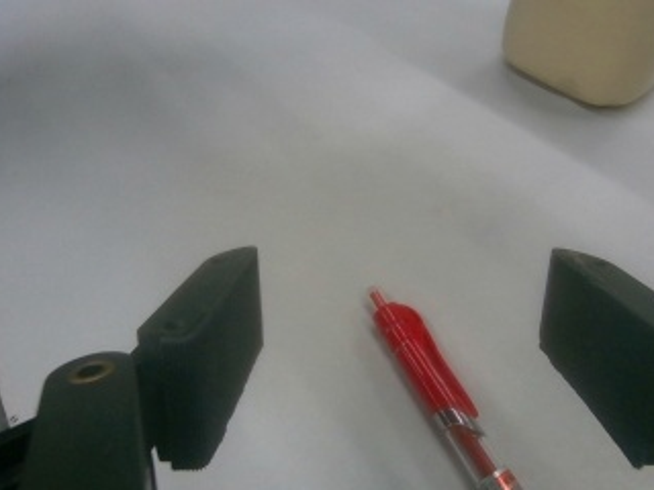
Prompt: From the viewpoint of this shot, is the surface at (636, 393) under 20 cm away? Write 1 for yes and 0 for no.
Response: 1

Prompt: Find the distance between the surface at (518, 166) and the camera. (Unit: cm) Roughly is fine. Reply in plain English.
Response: 21 cm or so.

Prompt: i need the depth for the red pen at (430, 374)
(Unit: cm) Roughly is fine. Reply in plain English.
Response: 15 cm, roughly.

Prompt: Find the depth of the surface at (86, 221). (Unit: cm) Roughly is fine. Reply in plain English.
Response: The depth is 22 cm.

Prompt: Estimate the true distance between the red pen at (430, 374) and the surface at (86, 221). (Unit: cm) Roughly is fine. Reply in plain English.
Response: Estimated: 18 cm.

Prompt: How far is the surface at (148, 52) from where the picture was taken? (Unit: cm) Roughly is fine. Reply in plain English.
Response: 31 cm or so.

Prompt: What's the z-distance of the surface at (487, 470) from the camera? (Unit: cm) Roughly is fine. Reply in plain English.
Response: 13 cm or so.

